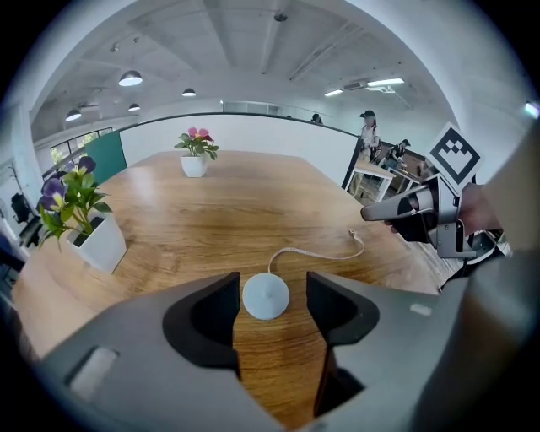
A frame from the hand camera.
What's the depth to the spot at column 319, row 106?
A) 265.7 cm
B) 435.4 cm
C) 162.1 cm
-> B)
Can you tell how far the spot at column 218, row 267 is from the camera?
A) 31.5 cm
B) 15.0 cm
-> B)
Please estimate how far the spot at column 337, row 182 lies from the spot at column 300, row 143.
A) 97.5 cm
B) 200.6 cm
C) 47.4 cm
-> C)
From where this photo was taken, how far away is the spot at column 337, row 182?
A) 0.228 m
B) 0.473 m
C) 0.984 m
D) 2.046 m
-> C)
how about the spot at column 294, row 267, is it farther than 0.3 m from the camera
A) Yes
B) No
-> B)
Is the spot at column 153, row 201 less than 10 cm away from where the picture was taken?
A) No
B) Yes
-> A)
